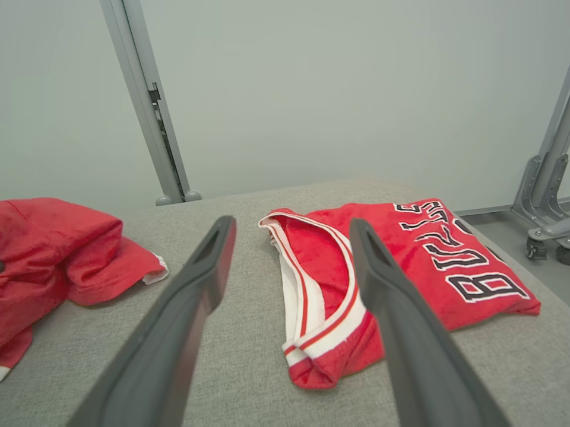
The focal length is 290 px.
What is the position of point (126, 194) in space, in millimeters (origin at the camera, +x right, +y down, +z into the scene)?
(-377, -45, 700)

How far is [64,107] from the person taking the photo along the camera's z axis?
0.587m

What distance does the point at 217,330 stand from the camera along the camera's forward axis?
231 mm

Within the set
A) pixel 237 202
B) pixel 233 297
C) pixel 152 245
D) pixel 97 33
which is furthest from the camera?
pixel 97 33

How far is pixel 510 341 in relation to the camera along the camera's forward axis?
0.680 ft

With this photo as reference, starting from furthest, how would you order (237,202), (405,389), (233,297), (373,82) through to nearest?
(373,82) > (237,202) > (233,297) > (405,389)

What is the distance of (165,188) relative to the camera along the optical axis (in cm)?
71.0

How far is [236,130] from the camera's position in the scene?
659 millimetres

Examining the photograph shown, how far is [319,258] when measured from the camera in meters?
0.265

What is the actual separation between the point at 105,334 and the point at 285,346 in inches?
5.74

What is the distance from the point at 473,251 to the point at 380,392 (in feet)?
0.515

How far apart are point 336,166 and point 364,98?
17.4 centimetres

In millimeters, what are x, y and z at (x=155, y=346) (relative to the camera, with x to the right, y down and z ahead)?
(-28, 28, 62)

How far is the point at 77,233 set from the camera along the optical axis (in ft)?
0.848

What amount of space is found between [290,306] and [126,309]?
143 mm

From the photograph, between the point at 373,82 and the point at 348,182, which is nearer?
the point at 348,182

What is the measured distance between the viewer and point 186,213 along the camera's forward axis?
1.345ft

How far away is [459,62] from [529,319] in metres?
0.621

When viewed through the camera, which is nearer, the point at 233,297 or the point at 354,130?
the point at 233,297

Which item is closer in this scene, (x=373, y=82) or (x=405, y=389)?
(x=405, y=389)

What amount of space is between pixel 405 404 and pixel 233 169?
2.236 feet

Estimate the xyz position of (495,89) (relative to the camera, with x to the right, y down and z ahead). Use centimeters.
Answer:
(51.0, -30.1, 66.5)

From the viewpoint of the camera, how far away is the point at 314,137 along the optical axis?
0.688 m
